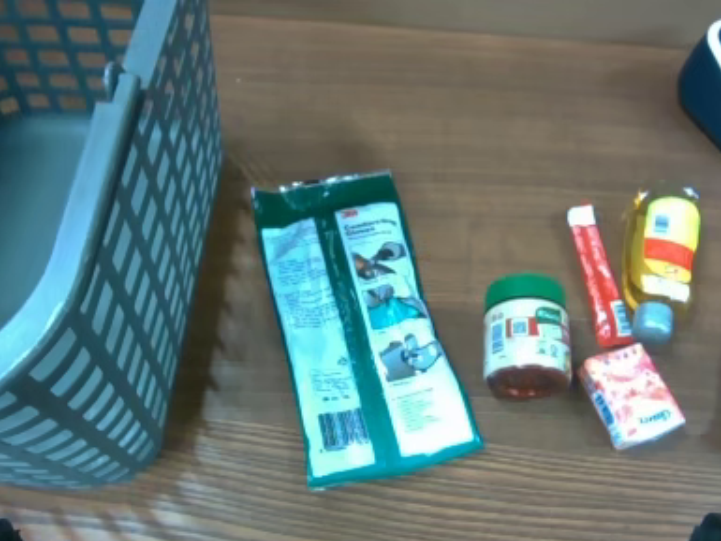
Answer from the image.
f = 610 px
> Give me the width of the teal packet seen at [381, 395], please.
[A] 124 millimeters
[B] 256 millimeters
A
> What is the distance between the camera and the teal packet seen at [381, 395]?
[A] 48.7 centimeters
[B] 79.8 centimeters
A
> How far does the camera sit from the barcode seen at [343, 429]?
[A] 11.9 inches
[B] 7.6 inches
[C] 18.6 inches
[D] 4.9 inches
C
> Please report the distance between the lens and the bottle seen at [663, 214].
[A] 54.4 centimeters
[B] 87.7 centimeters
A
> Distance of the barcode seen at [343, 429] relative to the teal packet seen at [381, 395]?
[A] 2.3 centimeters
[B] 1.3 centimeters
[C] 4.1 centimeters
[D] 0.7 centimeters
C
